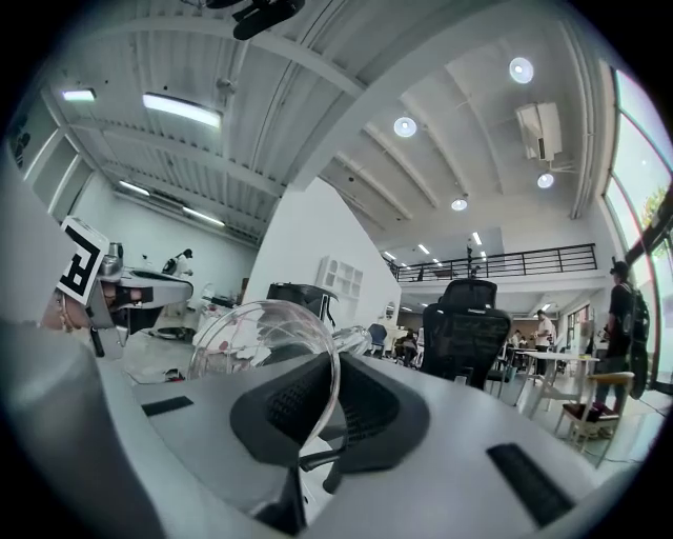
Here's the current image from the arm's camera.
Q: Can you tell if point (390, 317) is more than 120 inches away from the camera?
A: Yes.
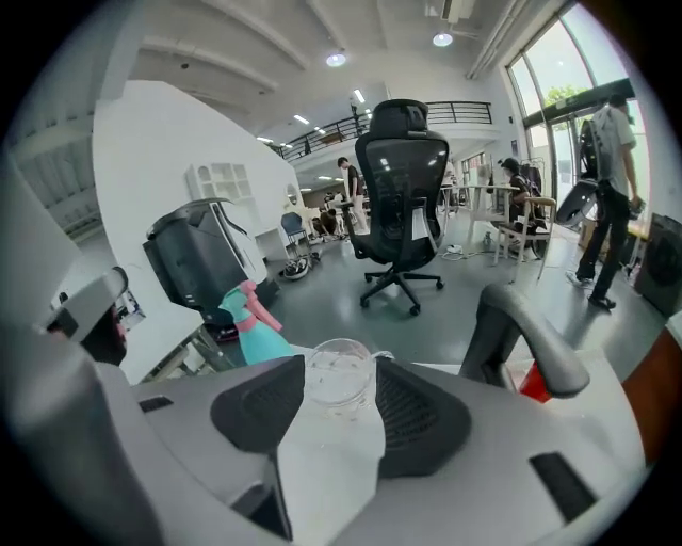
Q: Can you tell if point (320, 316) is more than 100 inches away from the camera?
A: No.
